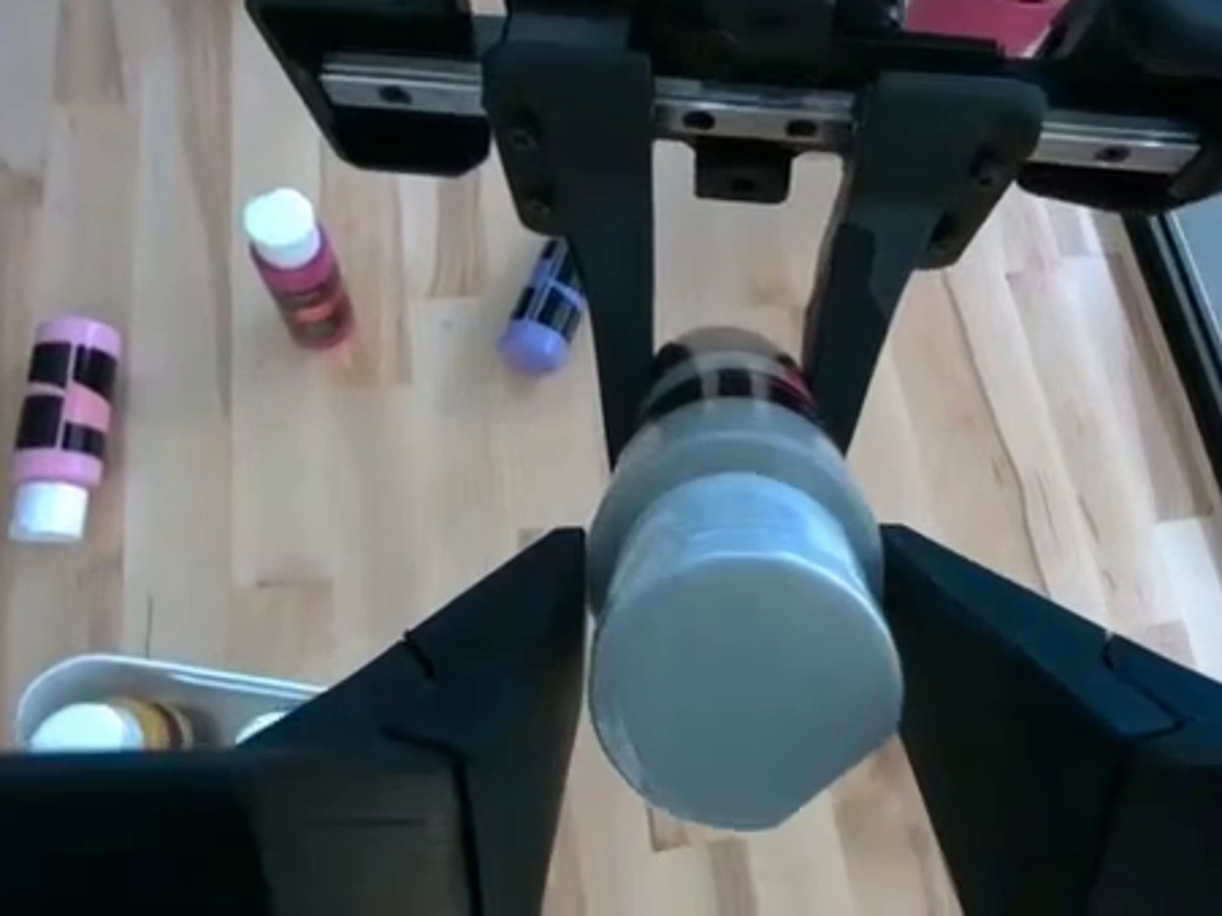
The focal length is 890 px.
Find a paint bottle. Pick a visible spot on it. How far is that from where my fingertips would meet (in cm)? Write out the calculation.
Where the fingertips would meet: pixel (750, 571), depth ≈ 10.9 cm
Paint bottle: pixel (293, 253), depth ≈ 36.8 cm
Ahead = object depth − fingertip depth = 36.8 − 10.9 = 25.9 cm
Right of the fingertips ≈ -16.6 cm
Down from the fingertips ≈ -8.8 cm
Straight-line distance = √(ahead² + right² + down²) = √(25.9² + (-16.6)² + (-8.8)²) = 32.0 cm
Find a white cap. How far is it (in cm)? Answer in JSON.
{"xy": [52, 505], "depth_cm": 37.5}
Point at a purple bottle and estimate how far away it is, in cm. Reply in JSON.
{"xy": [551, 302], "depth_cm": 44.3}
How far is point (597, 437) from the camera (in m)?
0.46
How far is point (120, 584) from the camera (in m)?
0.39
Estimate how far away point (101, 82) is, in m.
0.48
